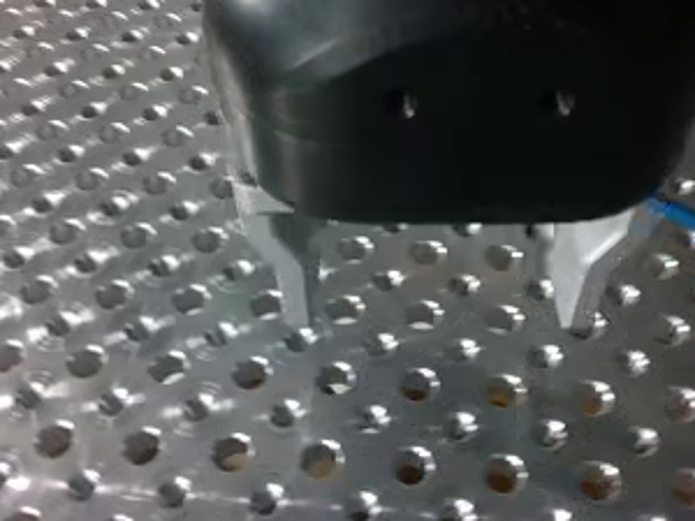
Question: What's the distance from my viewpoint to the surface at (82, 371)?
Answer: approximately 17.5 cm

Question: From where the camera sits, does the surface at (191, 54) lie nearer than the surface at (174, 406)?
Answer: no

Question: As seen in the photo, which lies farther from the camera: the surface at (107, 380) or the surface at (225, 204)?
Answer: the surface at (225, 204)

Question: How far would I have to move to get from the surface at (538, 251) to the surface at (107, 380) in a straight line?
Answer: approximately 11.5 cm

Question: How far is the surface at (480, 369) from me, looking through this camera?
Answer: approximately 16.8 cm

